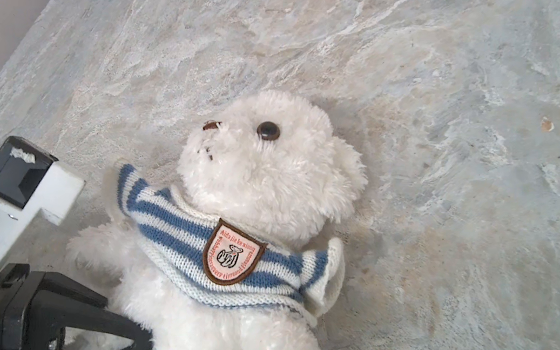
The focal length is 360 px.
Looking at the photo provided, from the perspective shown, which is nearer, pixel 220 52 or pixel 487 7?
pixel 487 7

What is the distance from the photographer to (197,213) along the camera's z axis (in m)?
0.23

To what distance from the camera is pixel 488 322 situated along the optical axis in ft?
0.77

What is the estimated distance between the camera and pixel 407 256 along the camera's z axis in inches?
10.60

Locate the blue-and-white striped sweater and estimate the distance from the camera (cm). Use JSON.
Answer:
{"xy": [183, 239], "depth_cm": 22.1}

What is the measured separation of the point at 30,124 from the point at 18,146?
1.255 feet

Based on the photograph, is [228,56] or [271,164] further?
[228,56]

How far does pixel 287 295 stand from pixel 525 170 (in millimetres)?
198

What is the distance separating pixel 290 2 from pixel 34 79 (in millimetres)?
416

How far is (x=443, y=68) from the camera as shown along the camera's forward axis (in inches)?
13.36

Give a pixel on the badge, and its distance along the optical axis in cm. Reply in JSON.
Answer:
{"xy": [235, 258], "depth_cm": 21.3}

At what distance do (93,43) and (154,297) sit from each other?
0.46 meters

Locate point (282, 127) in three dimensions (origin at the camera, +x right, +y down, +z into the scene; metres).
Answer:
(0.000, -0.030, 0.259)

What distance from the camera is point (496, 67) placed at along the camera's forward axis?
32.4 centimetres

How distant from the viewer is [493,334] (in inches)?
9.12

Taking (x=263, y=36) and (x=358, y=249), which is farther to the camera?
(x=263, y=36)

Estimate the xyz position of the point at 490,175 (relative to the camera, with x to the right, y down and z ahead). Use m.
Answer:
(0.154, 0.002, 0.281)

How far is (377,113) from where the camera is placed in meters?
0.34

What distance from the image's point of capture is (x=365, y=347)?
0.811 ft
